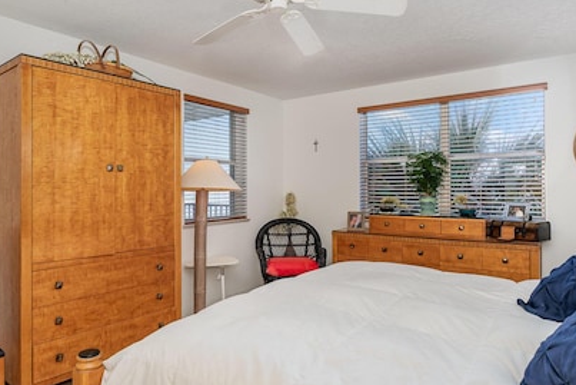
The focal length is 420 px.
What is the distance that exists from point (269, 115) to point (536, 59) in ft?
9.20

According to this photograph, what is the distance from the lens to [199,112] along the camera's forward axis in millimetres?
4298

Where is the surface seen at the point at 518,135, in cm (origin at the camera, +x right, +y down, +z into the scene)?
(213, -54, 405)

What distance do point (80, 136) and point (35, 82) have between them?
411mm

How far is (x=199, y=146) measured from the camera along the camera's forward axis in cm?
428

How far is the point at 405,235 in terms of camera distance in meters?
4.13

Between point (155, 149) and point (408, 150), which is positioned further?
point (408, 150)

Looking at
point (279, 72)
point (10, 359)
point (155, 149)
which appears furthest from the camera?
point (279, 72)

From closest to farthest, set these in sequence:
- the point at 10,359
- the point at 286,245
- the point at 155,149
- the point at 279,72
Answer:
the point at 10,359 → the point at 155,149 → the point at 279,72 → the point at 286,245

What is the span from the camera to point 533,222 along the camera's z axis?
150 inches

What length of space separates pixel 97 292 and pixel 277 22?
7.27ft

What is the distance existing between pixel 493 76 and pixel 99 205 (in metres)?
3.71

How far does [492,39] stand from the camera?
3.36 m

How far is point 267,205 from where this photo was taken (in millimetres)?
5142

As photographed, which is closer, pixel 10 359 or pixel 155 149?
pixel 10 359

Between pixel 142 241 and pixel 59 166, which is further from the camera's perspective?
pixel 142 241

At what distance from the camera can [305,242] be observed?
200 inches

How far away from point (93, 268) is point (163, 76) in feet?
6.57

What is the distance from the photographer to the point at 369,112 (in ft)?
15.8

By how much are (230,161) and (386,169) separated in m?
1.75

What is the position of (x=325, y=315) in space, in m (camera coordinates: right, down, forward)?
(0.14, 0.48, 1.66)

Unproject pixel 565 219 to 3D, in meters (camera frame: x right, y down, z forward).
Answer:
(2.41, 0.23, 3.83)

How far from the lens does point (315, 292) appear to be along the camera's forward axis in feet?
6.49
